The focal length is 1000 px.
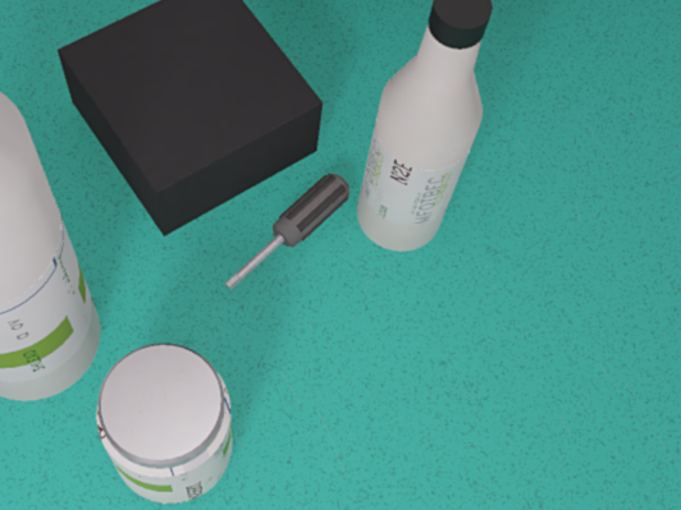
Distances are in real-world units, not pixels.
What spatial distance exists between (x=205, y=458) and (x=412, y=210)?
0.209m

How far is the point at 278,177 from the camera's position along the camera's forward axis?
718mm

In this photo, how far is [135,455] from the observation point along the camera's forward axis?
0.525m

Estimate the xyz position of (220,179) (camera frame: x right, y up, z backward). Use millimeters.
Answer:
(-80, 51, -671)

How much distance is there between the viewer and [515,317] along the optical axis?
0.688m

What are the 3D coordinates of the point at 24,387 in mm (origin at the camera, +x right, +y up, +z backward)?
(-193, -82, -611)

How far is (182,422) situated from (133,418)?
0.026 m

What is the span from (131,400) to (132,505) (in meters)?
0.109

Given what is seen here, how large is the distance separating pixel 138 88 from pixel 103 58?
0.113 ft

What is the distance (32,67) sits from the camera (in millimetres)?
738

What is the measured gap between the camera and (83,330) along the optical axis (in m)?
0.606

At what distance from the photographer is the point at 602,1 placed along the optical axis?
80.9cm

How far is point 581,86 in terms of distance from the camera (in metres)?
0.773

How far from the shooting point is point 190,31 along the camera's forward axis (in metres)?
0.684

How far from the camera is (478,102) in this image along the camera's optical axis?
57.5cm

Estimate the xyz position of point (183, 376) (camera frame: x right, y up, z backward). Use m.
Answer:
(-0.085, -0.066, -0.545)

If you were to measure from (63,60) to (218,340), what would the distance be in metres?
0.214

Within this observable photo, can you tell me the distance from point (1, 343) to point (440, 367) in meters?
0.283
